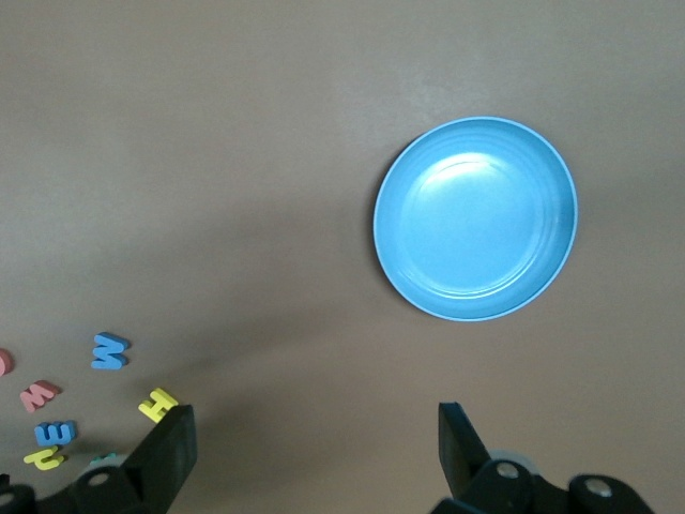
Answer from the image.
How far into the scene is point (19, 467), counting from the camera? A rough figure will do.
Seen from the camera, point (19, 467) lies at a depth of 47 cm.
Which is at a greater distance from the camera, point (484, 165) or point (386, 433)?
Of point (484, 165) and point (386, 433), the camera is farther from point (386, 433).
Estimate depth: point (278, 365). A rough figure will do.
The z-distance from the camera to point (278, 365) is 45 cm.
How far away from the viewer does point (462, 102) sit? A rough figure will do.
Point (462, 102) is at a depth of 40 cm.
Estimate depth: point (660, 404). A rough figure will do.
The camera's distance to point (660, 404) comes out to 47 cm.
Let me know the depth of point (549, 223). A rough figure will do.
Measured from the camera, point (549, 223) is 41 cm away.
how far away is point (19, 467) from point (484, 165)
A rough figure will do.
In the real scene, point (484, 165) and point (19, 467) are separated by 60 cm, point to point.
